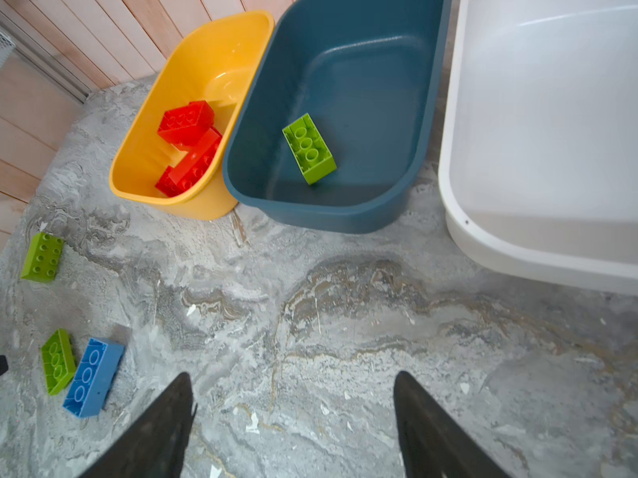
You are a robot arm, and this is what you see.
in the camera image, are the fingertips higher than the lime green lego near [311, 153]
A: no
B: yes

A: no

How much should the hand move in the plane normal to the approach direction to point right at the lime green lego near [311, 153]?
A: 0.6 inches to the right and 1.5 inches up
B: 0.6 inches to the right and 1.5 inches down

A: 0.6 inches to the right and 1.5 inches up

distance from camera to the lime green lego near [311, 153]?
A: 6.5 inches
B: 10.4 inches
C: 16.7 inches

B: 10.4 inches

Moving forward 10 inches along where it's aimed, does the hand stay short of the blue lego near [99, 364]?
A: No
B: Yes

A: No

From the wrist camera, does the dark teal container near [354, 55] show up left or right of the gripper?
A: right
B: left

A: right

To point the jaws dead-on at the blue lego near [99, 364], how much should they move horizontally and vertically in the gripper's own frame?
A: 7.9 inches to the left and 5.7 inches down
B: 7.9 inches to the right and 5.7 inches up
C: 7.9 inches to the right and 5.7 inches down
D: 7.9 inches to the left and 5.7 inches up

A: 7.9 inches to the left and 5.7 inches down

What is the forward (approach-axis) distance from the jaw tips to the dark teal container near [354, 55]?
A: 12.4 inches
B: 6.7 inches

A: 12.4 inches

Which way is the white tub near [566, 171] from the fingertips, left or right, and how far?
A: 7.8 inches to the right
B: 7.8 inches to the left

A: 7.8 inches to the right

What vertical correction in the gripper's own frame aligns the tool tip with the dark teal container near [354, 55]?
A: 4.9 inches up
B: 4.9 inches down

A: 4.9 inches up

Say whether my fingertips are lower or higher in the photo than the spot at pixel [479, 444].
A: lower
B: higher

B: higher

